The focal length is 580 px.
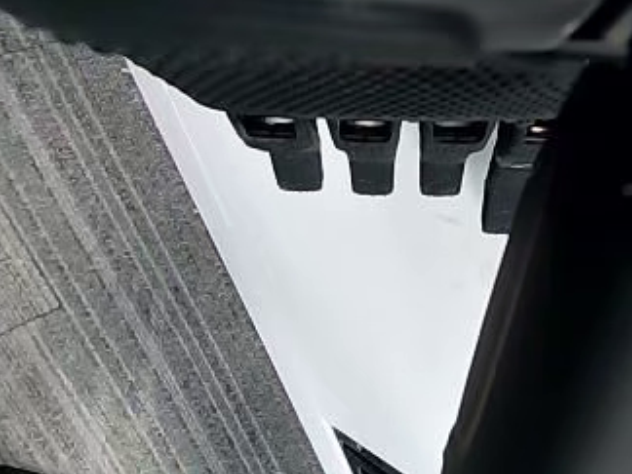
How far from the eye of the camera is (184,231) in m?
0.615

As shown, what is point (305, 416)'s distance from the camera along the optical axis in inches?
24.69

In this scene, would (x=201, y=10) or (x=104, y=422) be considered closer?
(x=201, y=10)

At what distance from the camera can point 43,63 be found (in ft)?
1.864

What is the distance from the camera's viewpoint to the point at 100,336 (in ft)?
1.927

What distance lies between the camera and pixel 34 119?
56.6 cm

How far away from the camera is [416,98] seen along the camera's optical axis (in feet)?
0.267

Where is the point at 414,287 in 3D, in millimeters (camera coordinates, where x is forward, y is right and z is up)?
(277, 48, -24)

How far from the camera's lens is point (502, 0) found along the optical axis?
0.049m

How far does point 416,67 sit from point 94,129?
22.05 inches

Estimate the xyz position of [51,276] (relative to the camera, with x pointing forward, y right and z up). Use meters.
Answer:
(0.573, -0.235, -0.038)

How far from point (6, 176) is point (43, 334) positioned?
14.2 cm

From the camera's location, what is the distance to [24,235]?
22.22 inches

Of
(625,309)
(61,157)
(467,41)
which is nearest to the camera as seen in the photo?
(625,309)

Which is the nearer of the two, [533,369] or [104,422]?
[533,369]

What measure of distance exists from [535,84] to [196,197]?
0.548m

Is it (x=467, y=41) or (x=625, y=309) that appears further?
(x=467, y=41)

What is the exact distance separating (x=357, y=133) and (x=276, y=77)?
5.5 cm

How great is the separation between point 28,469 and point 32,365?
0.318 feet

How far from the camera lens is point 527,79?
0.069m

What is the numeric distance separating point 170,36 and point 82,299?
55.9 cm

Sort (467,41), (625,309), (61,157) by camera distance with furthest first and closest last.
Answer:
(61,157), (467,41), (625,309)

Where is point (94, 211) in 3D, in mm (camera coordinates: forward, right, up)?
(585, -201, 21)
